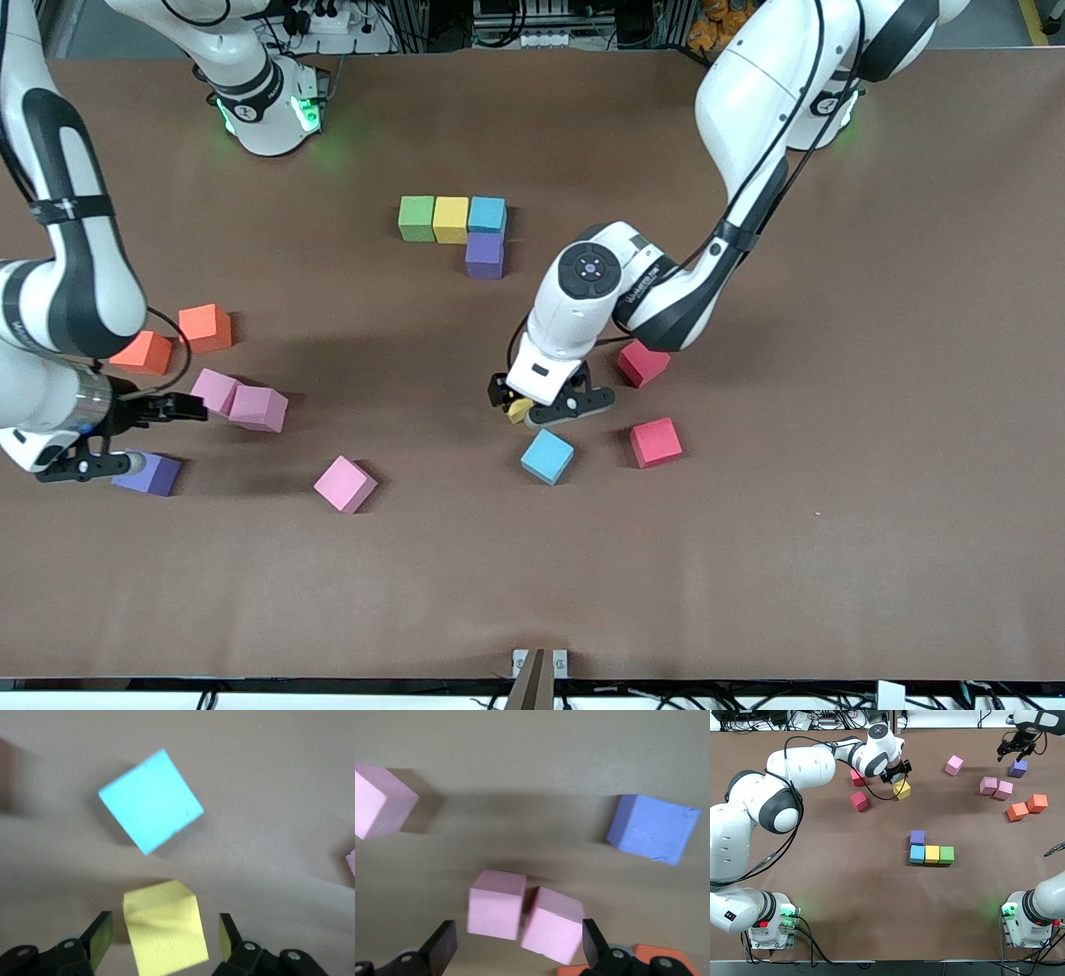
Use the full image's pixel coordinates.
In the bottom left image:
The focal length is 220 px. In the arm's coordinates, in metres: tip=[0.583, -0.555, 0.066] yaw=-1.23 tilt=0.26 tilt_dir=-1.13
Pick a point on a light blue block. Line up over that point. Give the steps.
Light blue block: at (151, 801)
Going straight down, the gripper lands at: (163, 921)
Gap right in the image ≈ -0.006 m
Gap up in the image ≈ 0.096 m
Image right, in the arm's axes = (cos(yaw), sin(yaw)) = (cos(-1.23), sin(-1.23)) = (0.334, -0.942)
Image up, in the arm's axes = (-sin(yaw), cos(yaw)) = (0.942, 0.334)
Move = gap right × image right + gap up × image up = -0.006 × (0.334, -0.942) + 0.096 × (0.942, 0.334) = (0.088, 0.038) m
Goal = tip + move = (0.583, -0.555) + (0.088, 0.038) = (0.671, -0.517) m
Length of the move = √(0.088² + 0.038²) = 0.096 m
Already lined up (within 0.02 m)? 0.096 ≥ 0.02, so no
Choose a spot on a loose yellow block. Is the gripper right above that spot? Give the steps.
Loose yellow block: at (166, 931)
Going straight down, the gripper lands at: (163, 921)
Gap right in the image ≈ 0.003 m
Gap up in the image ≈ -0.009 m
Image right, in the arm's axes = (cos(yaw), sin(yaw)) = (cos(-1.23), sin(-1.23)) = (0.334, -0.942)
Image up, in the arm's axes = (-sin(yaw), cos(yaw)) = (0.942, 0.334)
Move = gap right × image right + gap up × image up = 0.003 × (0.334, -0.942) + (-0.009) × (0.942, 0.334) = (-0.007, -0.006) m
Goal = tip + move = (0.583, -0.555) + (-0.007, -0.006) = (0.576, -0.561) m
Length of the move = √((-0.007)² + (-0.006)²) = 0.009 m
Lined up (within 0.02 m)? 0.009 < 0.02, so yes
